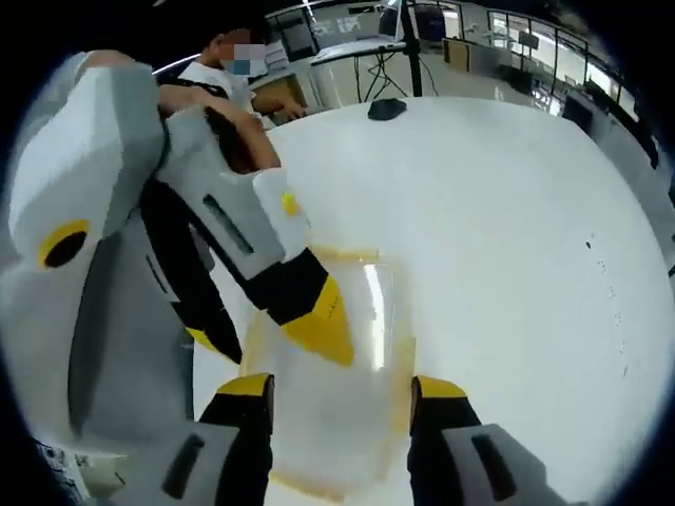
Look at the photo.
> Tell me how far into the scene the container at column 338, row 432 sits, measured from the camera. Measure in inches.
6.5 inches
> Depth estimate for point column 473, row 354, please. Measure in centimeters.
17.1 centimeters
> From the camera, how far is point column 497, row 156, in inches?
10.9 inches
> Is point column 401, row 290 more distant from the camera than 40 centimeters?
no
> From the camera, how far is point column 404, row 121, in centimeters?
36.9 centimeters
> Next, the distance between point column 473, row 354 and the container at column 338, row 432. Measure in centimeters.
14.6 centimeters
